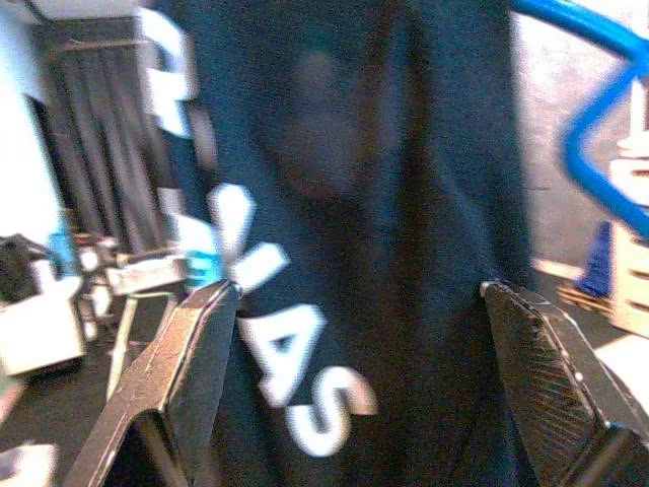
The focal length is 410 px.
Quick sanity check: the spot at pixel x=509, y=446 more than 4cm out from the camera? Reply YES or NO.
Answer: YES.
